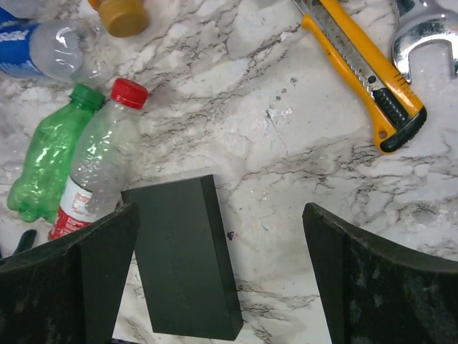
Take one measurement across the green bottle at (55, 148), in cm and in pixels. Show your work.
Real span ~ 15.8 cm
Edges: (25, 220), (82, 84)
Apparent span = sqrt((82 - 25)**2 + (220 - 84)**2) = 147 px
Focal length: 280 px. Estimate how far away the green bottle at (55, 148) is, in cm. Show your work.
Distance = focal length * real span / apparent span = 280 * 15.8 / 147 = 30.1 cm
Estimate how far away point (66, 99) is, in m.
0.342
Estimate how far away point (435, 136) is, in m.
0.201
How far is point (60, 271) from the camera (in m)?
0.082
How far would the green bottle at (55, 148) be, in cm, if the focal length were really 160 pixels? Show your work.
Distance = focal length * real span / apparent span = 160 * 15.8 / 147 = 17.2 cm
